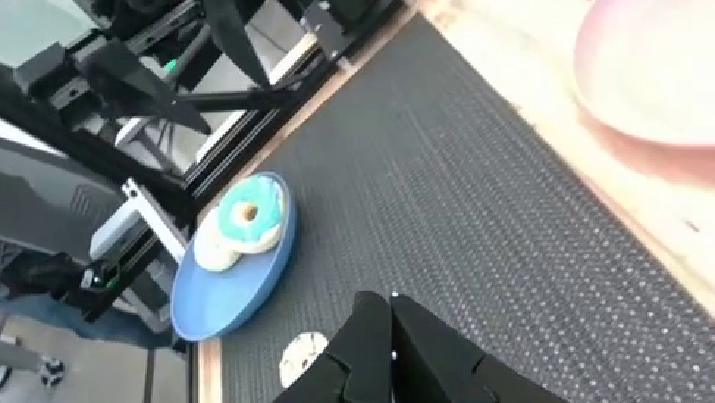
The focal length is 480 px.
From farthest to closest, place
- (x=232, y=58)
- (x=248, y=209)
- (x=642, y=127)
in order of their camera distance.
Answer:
1. (x=248, y=209)
2. (x=232, y=58)
3. (x=642, y=127)

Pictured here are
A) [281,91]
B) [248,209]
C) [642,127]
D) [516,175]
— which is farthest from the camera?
[281,91]

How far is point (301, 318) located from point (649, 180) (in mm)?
283

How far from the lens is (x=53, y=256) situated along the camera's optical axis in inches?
28.16

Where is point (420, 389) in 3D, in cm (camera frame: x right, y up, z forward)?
(1.0, -3.0, 7.6)

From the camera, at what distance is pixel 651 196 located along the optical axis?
0.901 ft

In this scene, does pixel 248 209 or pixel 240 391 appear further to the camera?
pixel 248 209

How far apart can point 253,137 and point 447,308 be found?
0.414 m

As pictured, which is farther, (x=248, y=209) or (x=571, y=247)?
(x=248, y=209)

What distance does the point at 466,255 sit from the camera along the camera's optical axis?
0.338 meters

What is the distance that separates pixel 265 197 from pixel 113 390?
2.434 m

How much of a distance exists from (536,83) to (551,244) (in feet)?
0.474

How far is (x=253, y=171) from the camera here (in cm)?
64.3

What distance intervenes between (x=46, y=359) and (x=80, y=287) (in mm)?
3041

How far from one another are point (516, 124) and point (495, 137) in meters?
0.018

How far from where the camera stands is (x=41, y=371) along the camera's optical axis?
3007 mm

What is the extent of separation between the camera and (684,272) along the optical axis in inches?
9.54

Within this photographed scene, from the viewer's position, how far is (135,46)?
0.314 m

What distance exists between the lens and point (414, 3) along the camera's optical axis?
578 millimetres

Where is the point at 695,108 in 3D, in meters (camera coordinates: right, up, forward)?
(0.192, 0.053, 0.279)

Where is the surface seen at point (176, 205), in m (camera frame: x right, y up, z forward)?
(-0.261, -0.006, 0.679)

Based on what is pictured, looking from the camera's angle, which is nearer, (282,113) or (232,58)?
(232,58)

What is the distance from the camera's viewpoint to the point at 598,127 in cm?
32.2
